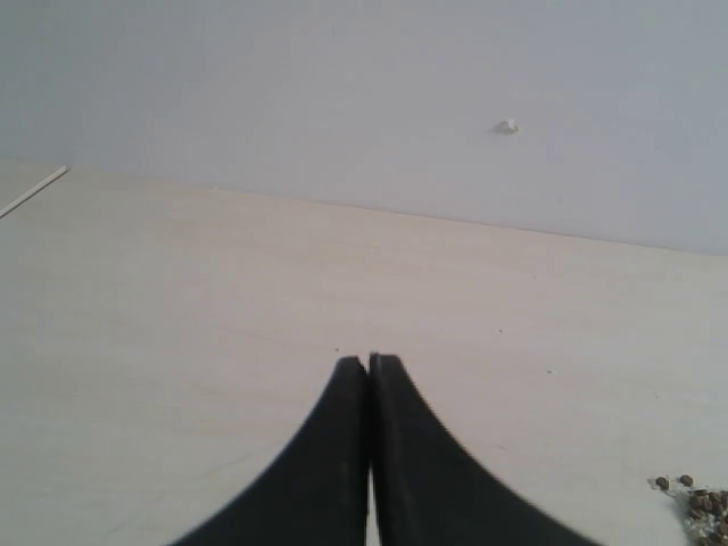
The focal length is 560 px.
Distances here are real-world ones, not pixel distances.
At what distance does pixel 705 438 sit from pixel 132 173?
2.111 ft

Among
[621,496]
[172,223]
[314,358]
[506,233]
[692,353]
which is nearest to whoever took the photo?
[621,496]

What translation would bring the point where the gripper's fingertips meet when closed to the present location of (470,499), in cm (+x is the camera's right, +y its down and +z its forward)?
(1.1, -0.2, -5.3)

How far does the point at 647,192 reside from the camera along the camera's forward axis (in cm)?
69.3

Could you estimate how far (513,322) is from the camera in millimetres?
526

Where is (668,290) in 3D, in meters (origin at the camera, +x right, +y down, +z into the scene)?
(0.340, 0.047, 0.627)

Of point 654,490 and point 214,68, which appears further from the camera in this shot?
point 214,68

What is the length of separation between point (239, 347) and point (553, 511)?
0.25 metres

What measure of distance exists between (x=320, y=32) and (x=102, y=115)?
270 millimetres

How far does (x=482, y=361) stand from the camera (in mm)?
467

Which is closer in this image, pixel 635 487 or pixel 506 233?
pixel 635 487

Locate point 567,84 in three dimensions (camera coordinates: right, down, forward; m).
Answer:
(0.226, -0.180, 0.623)

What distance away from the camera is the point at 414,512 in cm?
6.4

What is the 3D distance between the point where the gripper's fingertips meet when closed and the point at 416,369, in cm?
33.6

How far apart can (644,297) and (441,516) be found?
61.6 cm

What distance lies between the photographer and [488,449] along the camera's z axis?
1.255 ft

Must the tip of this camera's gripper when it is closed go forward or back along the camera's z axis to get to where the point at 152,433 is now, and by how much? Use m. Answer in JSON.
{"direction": "forward", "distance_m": 0.238}

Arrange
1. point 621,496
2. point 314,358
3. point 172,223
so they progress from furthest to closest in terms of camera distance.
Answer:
1. point 172,223
2. point 314,358
3. point 621,496

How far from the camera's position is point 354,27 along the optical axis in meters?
0.59

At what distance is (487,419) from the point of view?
40.8 centimetres

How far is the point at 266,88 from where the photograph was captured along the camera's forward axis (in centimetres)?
62.8

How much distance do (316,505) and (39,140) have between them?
726 millimetres

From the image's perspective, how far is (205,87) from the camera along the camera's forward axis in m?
0.63

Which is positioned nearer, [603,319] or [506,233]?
[603,319]

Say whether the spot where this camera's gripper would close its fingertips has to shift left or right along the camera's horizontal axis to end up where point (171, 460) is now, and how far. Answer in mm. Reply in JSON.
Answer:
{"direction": "left", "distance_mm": 117}

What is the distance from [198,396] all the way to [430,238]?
1.155 ft

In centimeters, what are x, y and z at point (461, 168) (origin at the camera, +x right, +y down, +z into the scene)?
(12.0, -9.6, 67.9)
